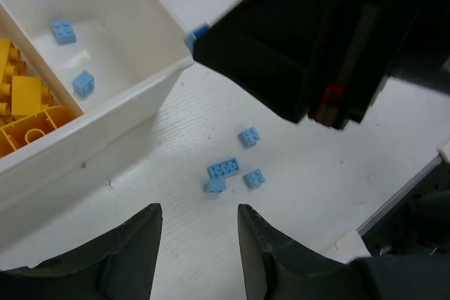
If the tiny light-blue brick near 222,170 drifted to the left in the image, would it gain clearance from the small blue lego near 64,32? -> no
Slicing the image top to bottom at a point between the small blue lego near 64,32 and the tiny light-blue brick near 222,170, would the tiny light-blue brick near 222,170 be in the left or right half? -> right
